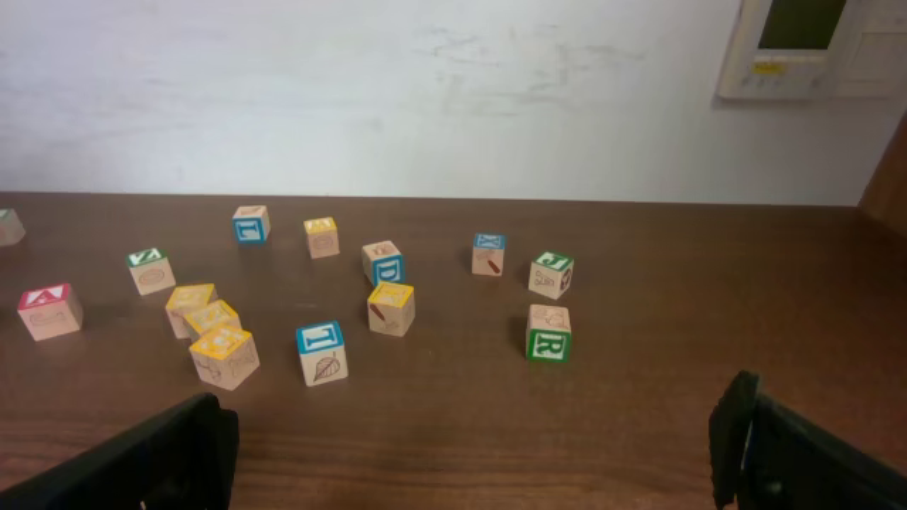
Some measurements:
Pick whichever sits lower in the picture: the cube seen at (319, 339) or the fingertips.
the fingertips
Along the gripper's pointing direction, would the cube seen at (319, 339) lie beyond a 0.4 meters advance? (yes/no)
no
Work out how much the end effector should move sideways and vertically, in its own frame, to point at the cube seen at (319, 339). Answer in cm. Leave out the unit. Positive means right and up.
-9.3, -11.8
